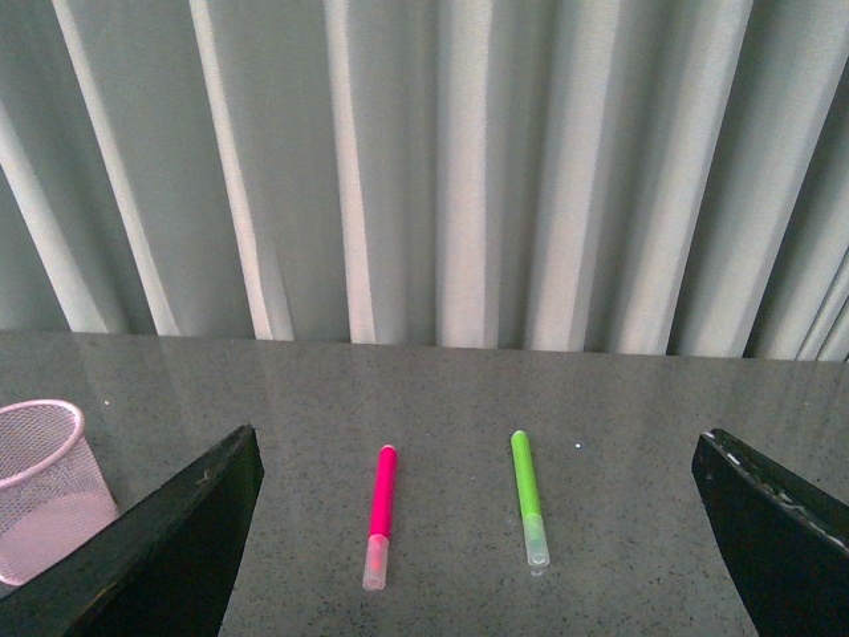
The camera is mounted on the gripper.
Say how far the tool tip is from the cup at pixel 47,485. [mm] Distance is 335 mm.
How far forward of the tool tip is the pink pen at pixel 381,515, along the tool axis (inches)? Roughly 7.9 in ahead of the tips.
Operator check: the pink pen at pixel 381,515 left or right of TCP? I'd say left.
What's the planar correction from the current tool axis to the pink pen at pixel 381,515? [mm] Move 42 mm left and 259 mm down.
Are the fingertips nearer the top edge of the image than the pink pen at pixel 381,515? Yes.
